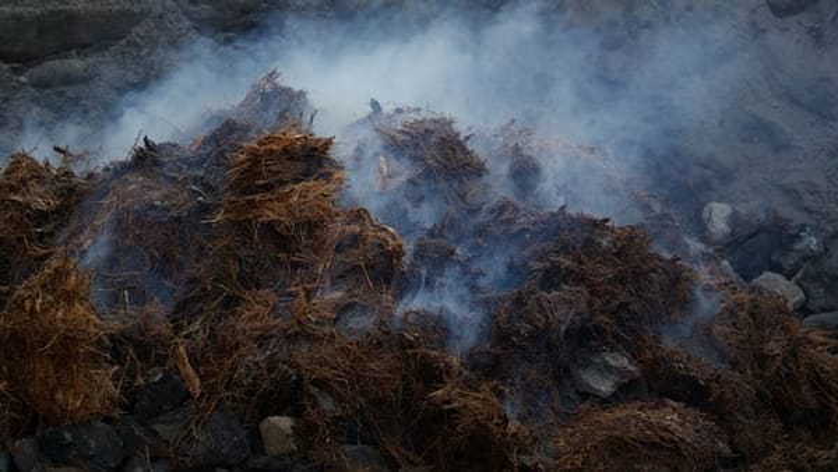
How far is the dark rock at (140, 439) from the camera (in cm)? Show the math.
Endpoints: (117, 425), (170, 455)
True size ≈ 30.1 cm
Size in the image = √((170 − 117)² + (455 − 425)²) = 61 px
Focal length ≈ 800 px
Distance from the camera = focal length × true size / size in the image = 800 × 30.1 / 61 = 394.8 cm
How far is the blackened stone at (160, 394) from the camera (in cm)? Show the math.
Endpoints: (132, 413), (182, 381)
True size ≈ 30.6 cm
Size in the image = √((182 − 132)² + (413 − 381)²) = 59 px
Distance from the camera = focal length × true size / size in the image = 800 × 30.6 / 59 = 414.9 cm
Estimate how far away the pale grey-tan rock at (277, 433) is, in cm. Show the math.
Endpoints: (277, 415), (277, 456)
True size ≈ 20.8 cm
Size in the image = 456 − 415 = 41 px
Distance from the camera = focal length × true size / size in the image = 800 × 20.8 / 41 = 405.9 cm
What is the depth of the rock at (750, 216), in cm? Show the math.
Endpoints: (731, 216), (776, 216)
True size ≈ 36.9 cm
Size in the image = 776 − 731 = 45 px
Distance from the camera = focal length × true size / size in the image = 800 × 36.9 / 45 = 656.0 cm
